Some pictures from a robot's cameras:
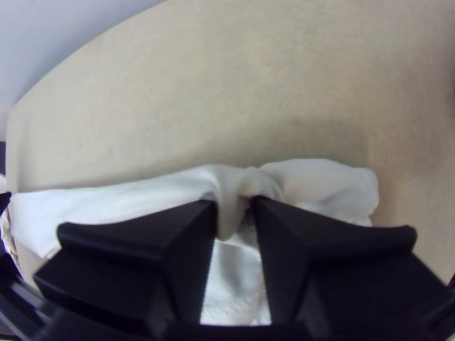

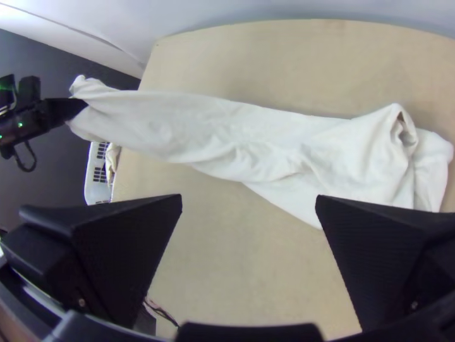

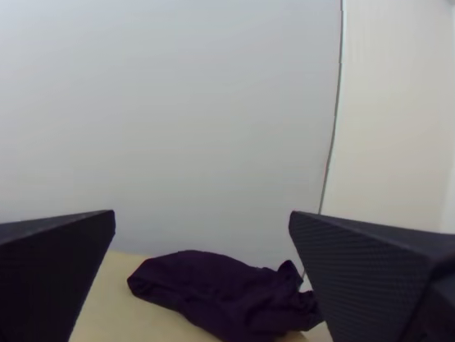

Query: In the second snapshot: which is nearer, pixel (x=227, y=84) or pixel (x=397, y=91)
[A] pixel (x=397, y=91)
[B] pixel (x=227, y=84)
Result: A
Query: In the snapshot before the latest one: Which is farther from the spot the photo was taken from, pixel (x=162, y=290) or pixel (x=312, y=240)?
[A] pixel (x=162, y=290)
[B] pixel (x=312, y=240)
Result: A
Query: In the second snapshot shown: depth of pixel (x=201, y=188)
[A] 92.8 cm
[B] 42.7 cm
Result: B
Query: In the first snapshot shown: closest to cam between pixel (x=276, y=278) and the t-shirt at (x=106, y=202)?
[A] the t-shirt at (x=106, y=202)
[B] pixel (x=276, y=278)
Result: B
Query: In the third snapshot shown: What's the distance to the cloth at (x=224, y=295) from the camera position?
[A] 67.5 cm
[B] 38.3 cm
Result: B
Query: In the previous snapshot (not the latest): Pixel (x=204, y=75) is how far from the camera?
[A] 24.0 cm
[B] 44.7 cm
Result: B
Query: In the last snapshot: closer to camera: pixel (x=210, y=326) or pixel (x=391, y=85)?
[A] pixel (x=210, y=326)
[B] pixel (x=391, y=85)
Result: A
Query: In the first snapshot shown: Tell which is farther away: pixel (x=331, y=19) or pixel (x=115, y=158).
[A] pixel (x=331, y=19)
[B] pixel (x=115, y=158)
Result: B
